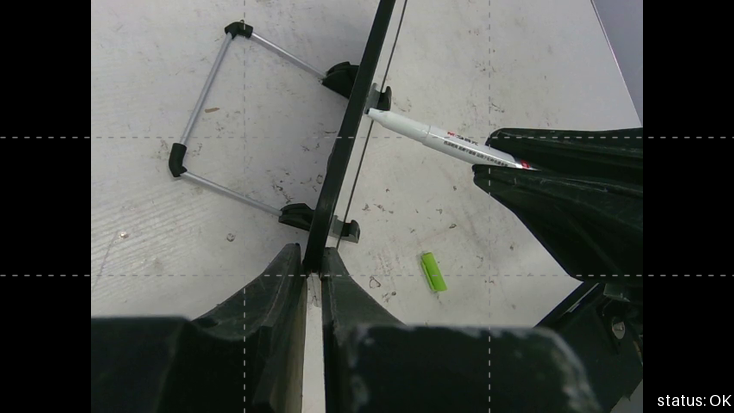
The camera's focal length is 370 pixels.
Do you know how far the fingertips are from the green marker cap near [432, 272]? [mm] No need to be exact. 263 millimeters
